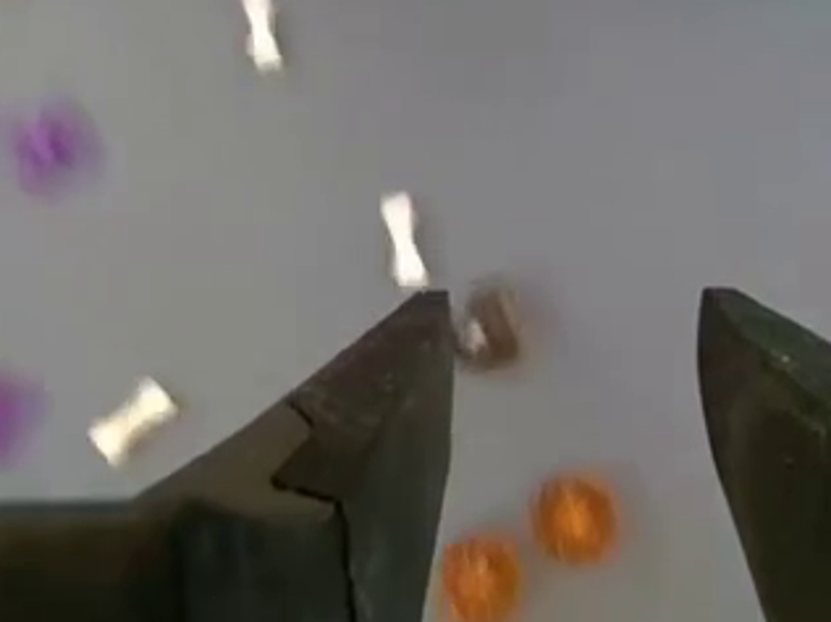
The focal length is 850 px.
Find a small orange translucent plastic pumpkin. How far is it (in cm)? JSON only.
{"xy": [572, 515], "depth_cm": 22.8}
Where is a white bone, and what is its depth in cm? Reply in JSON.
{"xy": [148, 410], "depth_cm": 24.9}
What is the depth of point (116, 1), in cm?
28.7
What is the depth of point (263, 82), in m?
0.27
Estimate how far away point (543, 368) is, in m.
0.24
